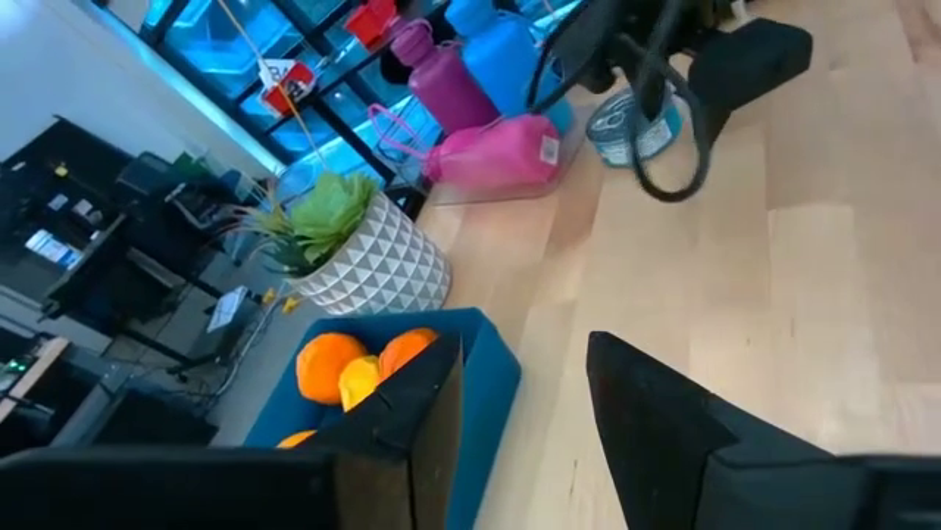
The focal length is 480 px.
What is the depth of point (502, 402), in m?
0.353
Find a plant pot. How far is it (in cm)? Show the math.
Pixel: (387, 273)
Edges: (343, 314), (424, 234)
Apparent size = sqrt((424 - 343)**2 + (314 - 234)**2) = 114 px
Real size ~ 11.4 cm
Distance = focal length * real size / apparent size = 480 * 11.4 / 114 = 48.0 cm
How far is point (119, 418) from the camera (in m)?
2.339
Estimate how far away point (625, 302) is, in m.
0.373
